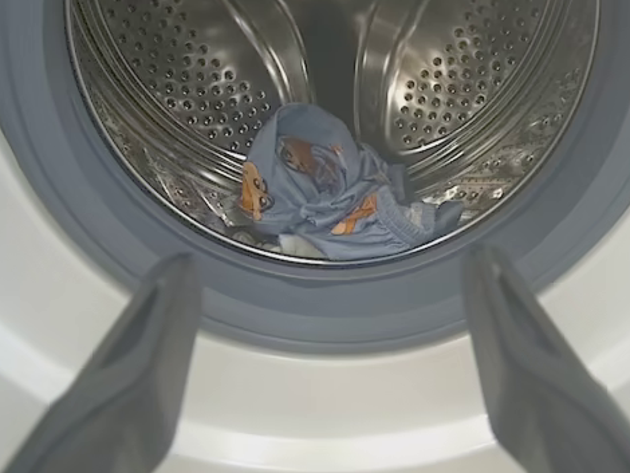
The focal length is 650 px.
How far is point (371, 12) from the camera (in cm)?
58.8
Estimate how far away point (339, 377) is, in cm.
37.6
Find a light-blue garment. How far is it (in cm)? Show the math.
Location: (323, 189)
Opposite edges: (311, 244), (374, 153)
Apparent span = sqrt((374 - 311)^2 + (244 - 153)^2) = 111 px
Physical span ≈ 8.0 cm
Distance from the camera = focal length * physical span / apparent span = 650 * 8.0 / 111 = 46.8 cm
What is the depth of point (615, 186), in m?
0.33
